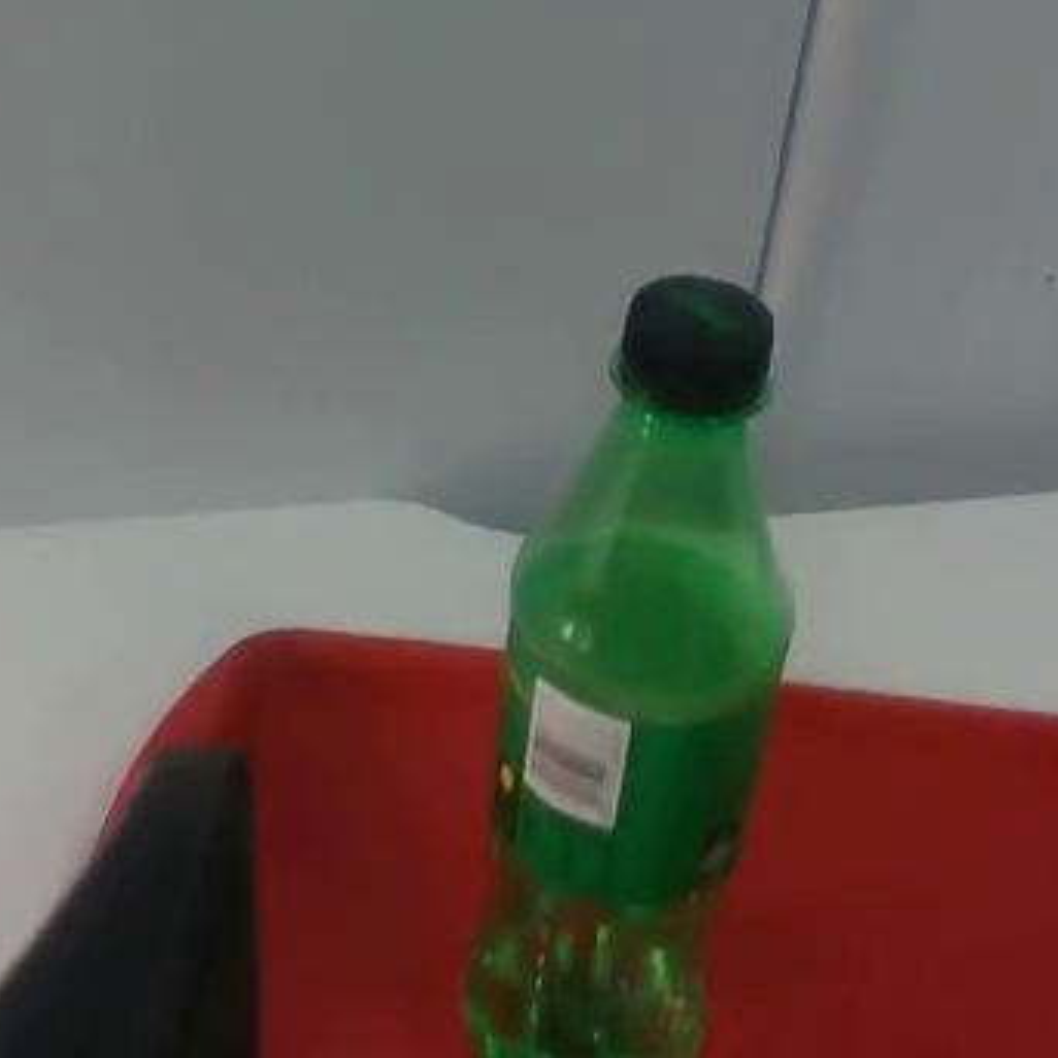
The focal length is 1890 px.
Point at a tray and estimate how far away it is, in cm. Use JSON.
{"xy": [966, 880], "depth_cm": 56.0}
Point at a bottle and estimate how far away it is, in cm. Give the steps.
Position in the image: (651, 601)
Endpoints: (507, 657), (774, 687)
Span in the image = √((774 - 507)² + (687 - 657)²) = 269 px
Actual span ≈ 5.7 cm
Distance from the camera = focal length · actual span / span in the image = 1890 · 5.7 / 269 = 40.0 cm
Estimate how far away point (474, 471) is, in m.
0.706
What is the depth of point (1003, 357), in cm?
71.9
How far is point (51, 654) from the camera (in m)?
0.625
